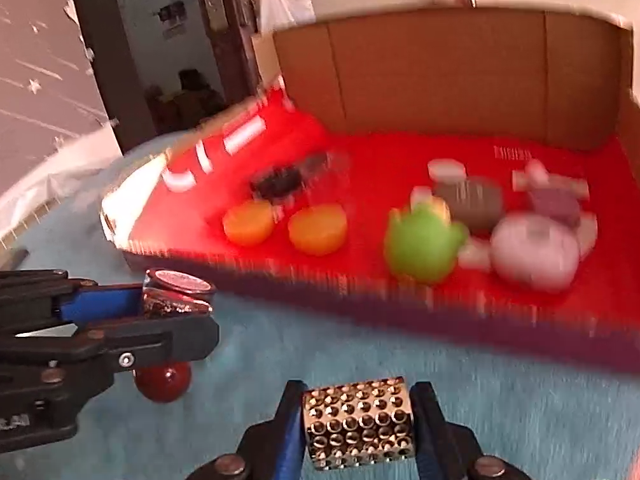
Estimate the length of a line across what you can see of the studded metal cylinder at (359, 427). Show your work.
Actual span ~ 2.4 cm
Edge pixels: (352, 383), (365, 464)
Apparent span = sqrt((365 - 352)**2 + (464 - 383)**2) = 82 px
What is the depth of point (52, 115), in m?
0.518
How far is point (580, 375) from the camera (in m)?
0.155
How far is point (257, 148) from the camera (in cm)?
34.6
